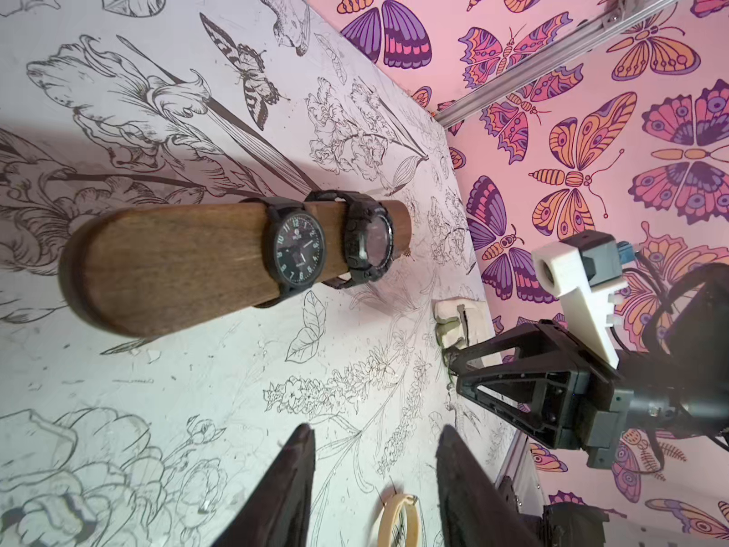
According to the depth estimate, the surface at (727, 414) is 0.215 m from the camera.
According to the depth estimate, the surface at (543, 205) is 0.683 m from the camera.
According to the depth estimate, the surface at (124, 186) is 0.195 m from the camera.
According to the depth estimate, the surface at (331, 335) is 0.304 m from the camera.
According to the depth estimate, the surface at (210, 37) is 0.270 m from the camera.
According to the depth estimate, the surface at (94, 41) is 0.200 m from the camera.
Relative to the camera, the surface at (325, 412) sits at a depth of 0.277 m.
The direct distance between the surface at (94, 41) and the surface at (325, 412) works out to 0.298 m.
